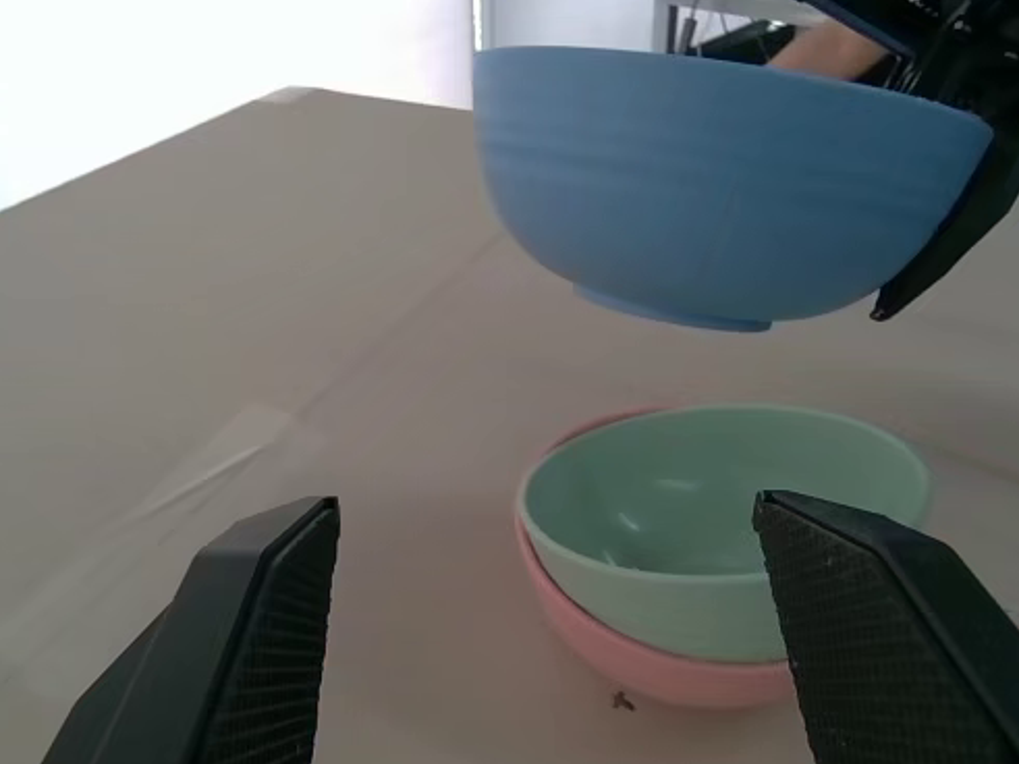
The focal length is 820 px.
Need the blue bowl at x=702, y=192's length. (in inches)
4.9 inches
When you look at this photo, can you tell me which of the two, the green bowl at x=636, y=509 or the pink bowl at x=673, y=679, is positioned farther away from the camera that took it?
the green bowl
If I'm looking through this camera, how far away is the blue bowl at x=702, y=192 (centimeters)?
19.7 centimeters
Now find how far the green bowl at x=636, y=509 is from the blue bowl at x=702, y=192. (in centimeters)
14.7 centimeters
